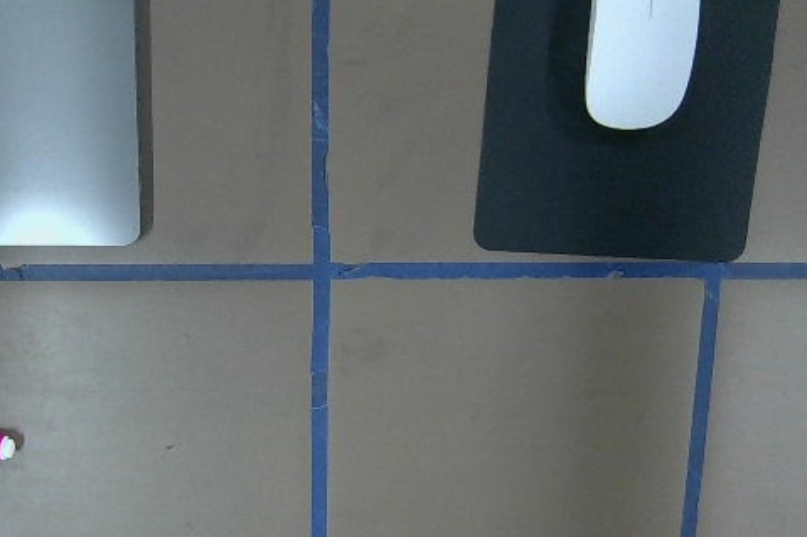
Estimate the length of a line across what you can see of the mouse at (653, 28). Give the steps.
True size ~ 6.0 cm
Endpoints: (591, 24), (698, 32)
Apparent size = sqrt((698 - 591)**2 + (32 - 24)**2) = 107 px
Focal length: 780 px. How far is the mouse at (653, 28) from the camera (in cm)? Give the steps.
Distance = focal length * true size / apparent size = 780 * 6.0 / 107 = 43.7 cm
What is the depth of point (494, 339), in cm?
47.9
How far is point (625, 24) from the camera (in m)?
0.425
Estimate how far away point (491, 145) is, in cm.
45.9
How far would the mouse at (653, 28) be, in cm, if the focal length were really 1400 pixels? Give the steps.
Distance = focal length * true size / apparent size = 1400 * 6.0 / 107 = 78.5 cm
